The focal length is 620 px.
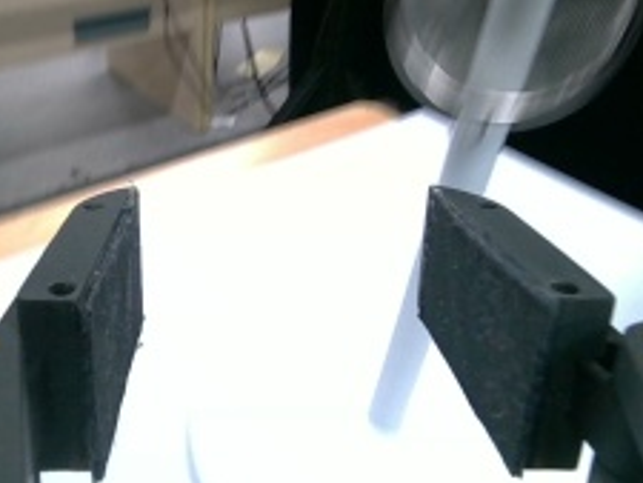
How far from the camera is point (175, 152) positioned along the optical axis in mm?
1862

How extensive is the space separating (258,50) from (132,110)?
1.757 feet

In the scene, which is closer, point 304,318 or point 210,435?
point 210,435

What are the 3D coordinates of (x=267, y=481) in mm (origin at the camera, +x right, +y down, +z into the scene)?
(-29, 120, 318)

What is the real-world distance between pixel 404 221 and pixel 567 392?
451 millimetres

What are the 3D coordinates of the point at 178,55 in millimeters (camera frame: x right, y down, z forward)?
(-430, -559, 1794)

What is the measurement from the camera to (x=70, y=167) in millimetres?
1732

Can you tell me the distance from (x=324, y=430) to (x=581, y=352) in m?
0.285

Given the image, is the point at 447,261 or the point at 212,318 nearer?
the point at 447,261

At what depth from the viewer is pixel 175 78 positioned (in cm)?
195.7

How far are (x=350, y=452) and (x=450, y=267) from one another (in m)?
0.262

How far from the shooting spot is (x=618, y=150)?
1117mm

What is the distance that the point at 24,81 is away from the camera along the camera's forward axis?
213.1 cm

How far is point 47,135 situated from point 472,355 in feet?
6.564

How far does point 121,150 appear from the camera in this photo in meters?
1.843

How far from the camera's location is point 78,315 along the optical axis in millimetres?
68

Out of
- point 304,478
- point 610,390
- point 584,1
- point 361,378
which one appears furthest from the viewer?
point 361,378

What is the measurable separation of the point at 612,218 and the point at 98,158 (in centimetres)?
154.1

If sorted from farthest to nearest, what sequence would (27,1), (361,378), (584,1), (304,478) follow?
1. (27,1)
2. (361,378)
3. (304,478)
4. (584,1)

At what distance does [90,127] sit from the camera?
192.6cm

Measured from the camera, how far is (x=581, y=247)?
1.741ft

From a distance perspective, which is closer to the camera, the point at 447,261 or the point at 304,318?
the point at 447,261

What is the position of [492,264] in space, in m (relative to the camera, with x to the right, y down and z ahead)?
(0.022, 0.003, 0.088)
